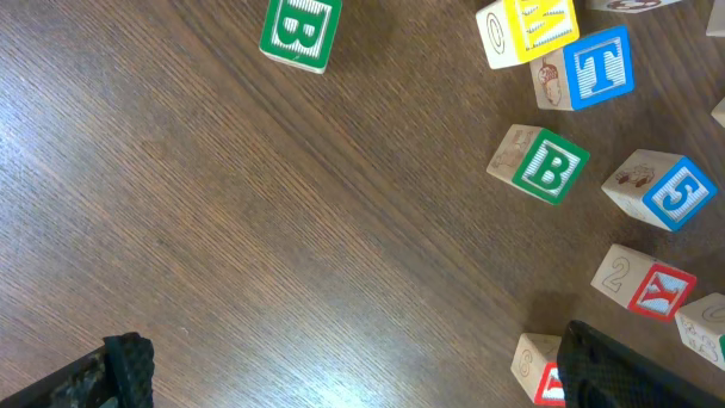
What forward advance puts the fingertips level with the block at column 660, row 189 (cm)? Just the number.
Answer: 11.3
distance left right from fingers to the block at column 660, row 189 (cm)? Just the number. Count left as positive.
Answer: -16.4
